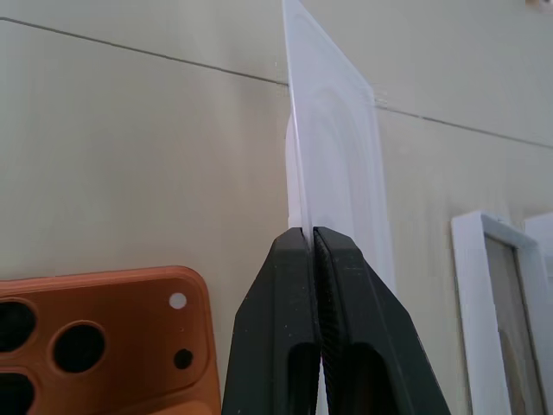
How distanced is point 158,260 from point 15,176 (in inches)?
2.37

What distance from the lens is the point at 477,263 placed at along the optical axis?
0.25 metres

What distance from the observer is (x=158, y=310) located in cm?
12.1

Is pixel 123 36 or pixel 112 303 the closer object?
pixel 112 303

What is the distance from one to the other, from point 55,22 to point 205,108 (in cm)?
7.4

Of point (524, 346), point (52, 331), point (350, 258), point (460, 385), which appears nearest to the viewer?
point (350, 258)

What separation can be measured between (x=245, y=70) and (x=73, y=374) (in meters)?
0.17

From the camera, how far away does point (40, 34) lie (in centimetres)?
14.6

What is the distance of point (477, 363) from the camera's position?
22.2cm

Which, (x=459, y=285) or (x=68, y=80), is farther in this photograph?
(x=459, y=285)

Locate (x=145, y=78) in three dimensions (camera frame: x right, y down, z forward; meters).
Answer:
(-0.064, -0.063, 0.165)

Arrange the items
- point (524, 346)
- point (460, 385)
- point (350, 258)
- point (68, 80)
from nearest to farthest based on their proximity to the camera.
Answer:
point (350, 258)
point (68, 80)
point (460, 385)
point (524, 346)

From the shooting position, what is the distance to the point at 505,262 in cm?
28.0

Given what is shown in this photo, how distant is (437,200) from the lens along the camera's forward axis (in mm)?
258

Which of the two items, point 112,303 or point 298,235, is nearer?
point 298,235

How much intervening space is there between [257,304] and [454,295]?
0.710 ft

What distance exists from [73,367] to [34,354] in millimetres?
12

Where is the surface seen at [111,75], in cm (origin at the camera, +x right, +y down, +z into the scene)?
(-7.7, -6.2, 15.6)

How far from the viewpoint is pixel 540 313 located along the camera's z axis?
0.917 ft

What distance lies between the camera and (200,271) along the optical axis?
5.83 inches

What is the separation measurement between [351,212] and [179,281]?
8.2cm

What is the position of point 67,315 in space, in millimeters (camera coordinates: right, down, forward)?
(-67, 34, 108)

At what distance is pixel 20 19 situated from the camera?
0.14m
